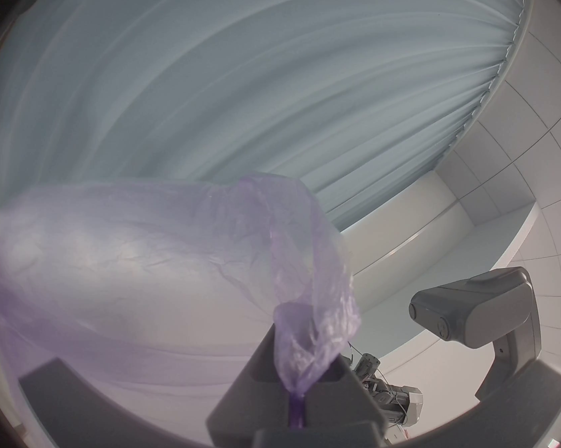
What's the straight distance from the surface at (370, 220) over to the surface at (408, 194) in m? About 0.62 metres
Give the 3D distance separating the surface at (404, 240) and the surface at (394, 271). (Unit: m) About 0.39 metres
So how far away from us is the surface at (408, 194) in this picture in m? About 1.81 metres
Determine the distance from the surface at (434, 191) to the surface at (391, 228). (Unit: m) About 0.85 metres
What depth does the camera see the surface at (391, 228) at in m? About 1.82 metres
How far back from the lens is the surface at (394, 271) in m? About 1.77 metres
